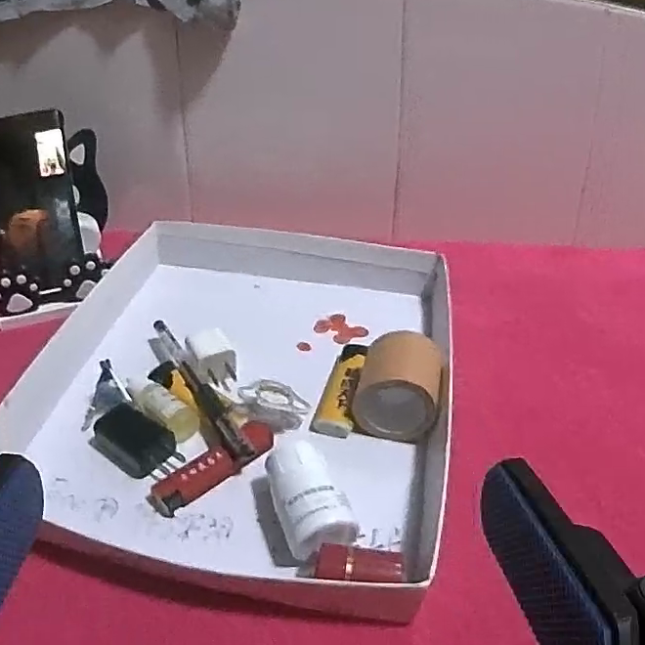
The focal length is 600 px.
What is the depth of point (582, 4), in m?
0.437
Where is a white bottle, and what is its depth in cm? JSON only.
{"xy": [315, 510], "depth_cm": 27.7}
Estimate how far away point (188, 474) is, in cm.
32.7
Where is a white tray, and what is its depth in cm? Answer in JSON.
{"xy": [260, 285], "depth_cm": 50.8}
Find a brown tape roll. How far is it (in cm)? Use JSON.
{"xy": [402, 378], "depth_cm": 33.4}
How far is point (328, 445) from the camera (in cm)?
36.0
